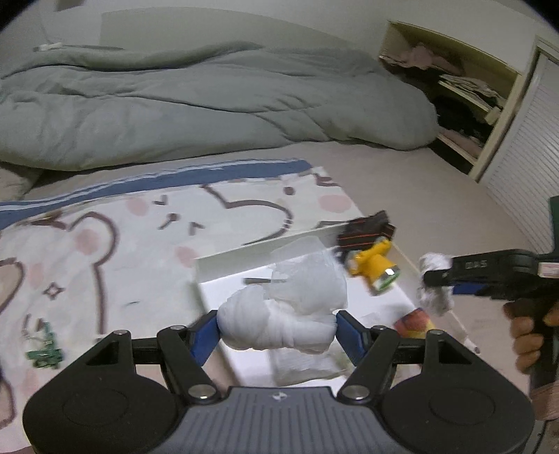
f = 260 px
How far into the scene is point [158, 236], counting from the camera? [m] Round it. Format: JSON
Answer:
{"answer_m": 0.36}
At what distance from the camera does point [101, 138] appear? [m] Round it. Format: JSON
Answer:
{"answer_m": 0.43}
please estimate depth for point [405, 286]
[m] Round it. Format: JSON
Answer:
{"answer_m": 0.40}
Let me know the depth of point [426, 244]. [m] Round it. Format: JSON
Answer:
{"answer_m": 0.53}
